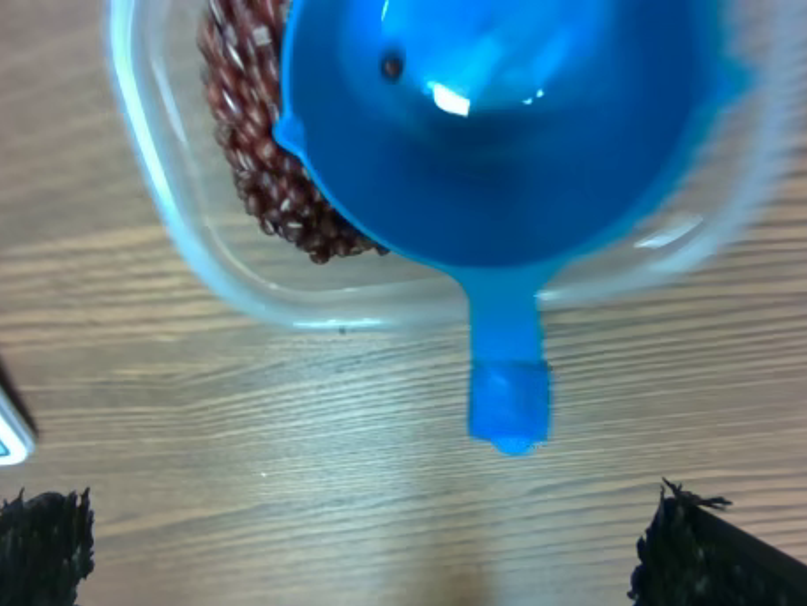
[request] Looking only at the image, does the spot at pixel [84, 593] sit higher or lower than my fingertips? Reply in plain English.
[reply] In the image, the spot at pixel [84, 593] appears lower than the fingertips.
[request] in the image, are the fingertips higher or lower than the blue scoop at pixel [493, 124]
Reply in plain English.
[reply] In the image, the fingertips appear lower than the blue scoop at pixel [493, 124].
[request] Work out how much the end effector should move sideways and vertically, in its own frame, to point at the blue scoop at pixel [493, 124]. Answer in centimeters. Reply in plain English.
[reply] The alignment correction needed for the blue scoop at pixel [493, 124] in the tool frame is 3.6 centimeters to the right and 5.2 centimeters up.
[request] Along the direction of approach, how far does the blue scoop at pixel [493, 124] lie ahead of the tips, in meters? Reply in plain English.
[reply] Measured along the approach axis, the fingertips are short of the blue scoop at pixel [493, 124] by 0.111 meters.
